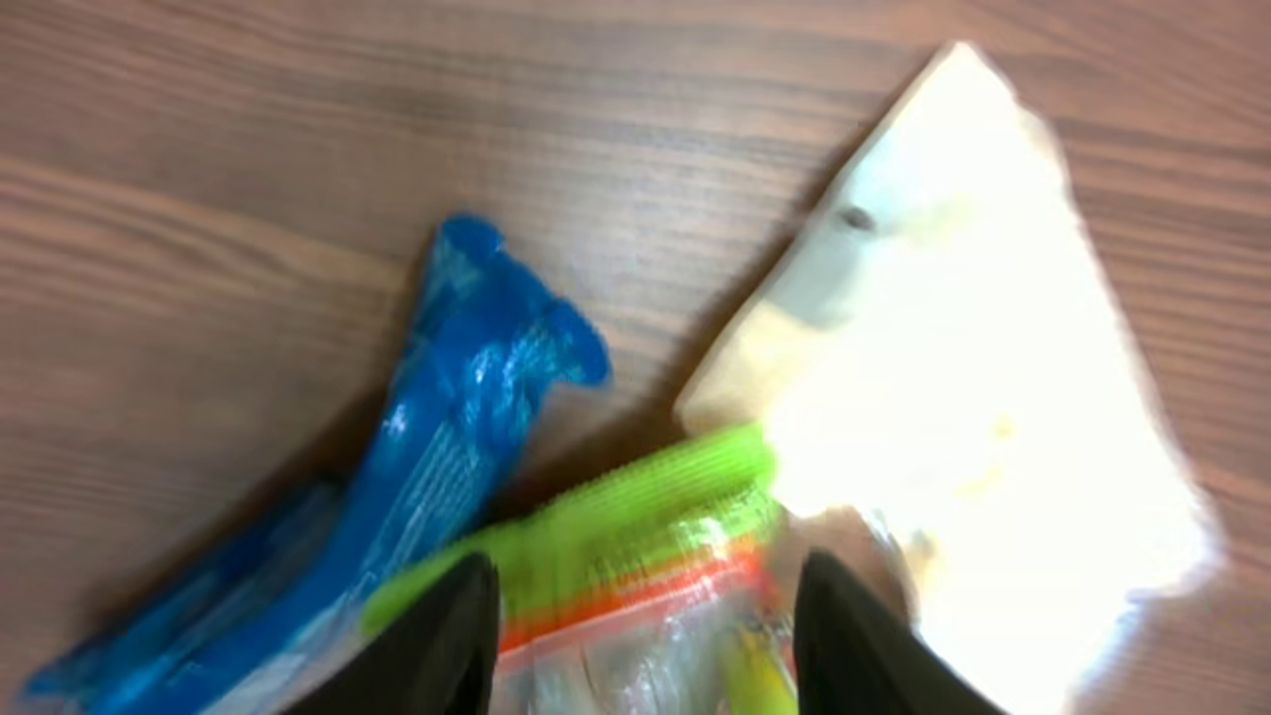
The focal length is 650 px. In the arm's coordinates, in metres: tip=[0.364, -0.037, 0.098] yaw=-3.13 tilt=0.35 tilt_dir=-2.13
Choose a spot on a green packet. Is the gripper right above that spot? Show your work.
Green packet: at (678, 513)
Spot straight below the gripper: (568, 412)
Error right in the picture ≈ 0.024 m
Error up in the picture ≈ -0.016 m
Picture right, in the arm's axes = (cos(yaw), sin(yaw)) = (cos(-3.13), sin(-3.13)) = (-1.000, -0.012)
Picture up, in the arm's axes = (-sin(yaw), cos(yaw)) = (0.012, -1.000)
Move = error right * picture right + error up * picture up = 0.024 * (-1.000, -0.012) + (-0.016) * (0.012, -1.000) = (-0.024, 0.016) m
New position = tip + move = (0.364, -0.037) + (-0.024, 0.016) = (0.340, -0.021) m
Length of the move = sqrt((-0.024)^2 + 0.016^2) = 0.029 m
Lined up (within 0.02 m)? 0.029 >= 0.02, so no
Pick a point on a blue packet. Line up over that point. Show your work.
Blue packet: at (249, 632)
Spot straight below the gripper: (568, 412)
Error right in the picture ≈ -0.080 m
Error up in the picture ≈ -0.042 m
Picture right, in the arm's axes = (cos(yaw), sin(yaw)) = (cos(-3.13), sin(-3.13)) = (-1.000, -0.012)
Picture up, in the arm's axes = (-sin(yaw), cos(yaw)) = (0.012, -1.000)
Move = error right * picture right + error up * picture up = -0.080 * (-1.000, -0.012) + (-0.042) * (0.012, -1.000) = (0.079, 0.043) m
New position = tip + move = (0.364, -0.037) + (0.079, 0.043) = (0.443, 0.006) m
Length of the move = sqrt(0.079^2 + 0.043^2) = 0.090 m
Lined up before the move (within 0.02 m)? 0.090 >= 0.02, so no
